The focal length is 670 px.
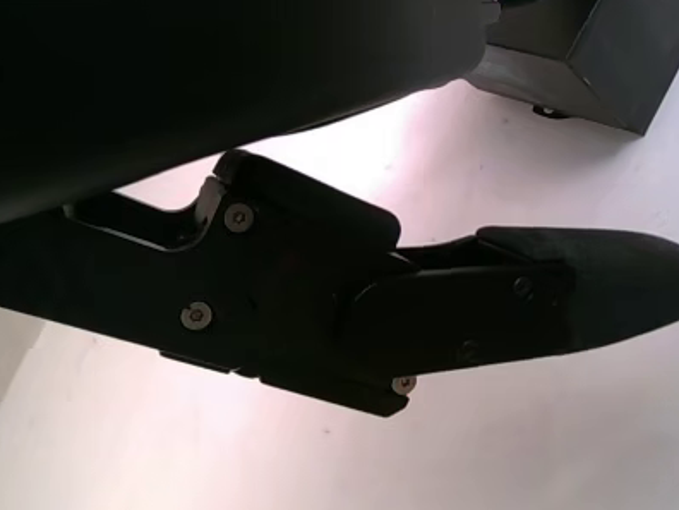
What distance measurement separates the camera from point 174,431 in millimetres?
355

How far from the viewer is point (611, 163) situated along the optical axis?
212mm

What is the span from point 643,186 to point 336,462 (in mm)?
153

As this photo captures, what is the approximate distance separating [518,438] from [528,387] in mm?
16

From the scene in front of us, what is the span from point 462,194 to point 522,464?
0.102m

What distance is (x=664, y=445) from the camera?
0.174 metres

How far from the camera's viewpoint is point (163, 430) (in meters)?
0.362

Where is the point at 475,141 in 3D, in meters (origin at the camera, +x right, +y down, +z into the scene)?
(0.054, -0.045, 0.260)

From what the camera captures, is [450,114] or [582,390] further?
[450,114]

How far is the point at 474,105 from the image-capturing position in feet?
0.872

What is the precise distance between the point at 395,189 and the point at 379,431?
0.099m

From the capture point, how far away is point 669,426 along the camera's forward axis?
17.4 cm

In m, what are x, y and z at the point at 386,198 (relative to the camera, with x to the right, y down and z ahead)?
(0.021, -0.024, 0.288)

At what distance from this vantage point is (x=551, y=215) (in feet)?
0.737

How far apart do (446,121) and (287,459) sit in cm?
15.4

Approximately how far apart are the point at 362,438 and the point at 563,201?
0.115 m

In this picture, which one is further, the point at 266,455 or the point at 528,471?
the point at 266,455

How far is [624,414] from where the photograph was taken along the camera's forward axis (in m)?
0.184

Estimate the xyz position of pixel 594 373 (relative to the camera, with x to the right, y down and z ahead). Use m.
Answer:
(0.076, 0.035, 0.195)

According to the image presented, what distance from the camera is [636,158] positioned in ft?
0.674
